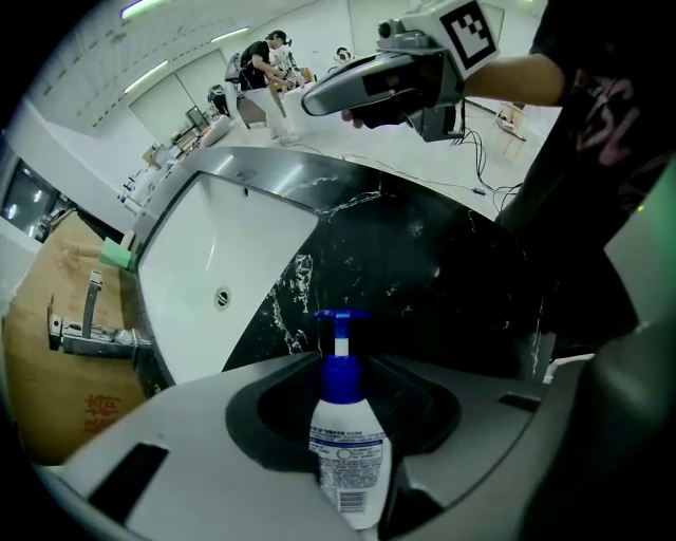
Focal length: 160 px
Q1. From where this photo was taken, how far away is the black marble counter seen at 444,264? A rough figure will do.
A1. About 0.13 m.

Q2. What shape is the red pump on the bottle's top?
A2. The pump is blue, not red.

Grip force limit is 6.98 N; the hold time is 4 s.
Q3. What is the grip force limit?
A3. 6.98 N

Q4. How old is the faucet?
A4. Can't tell from the photo.

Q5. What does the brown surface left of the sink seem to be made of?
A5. Cardboard

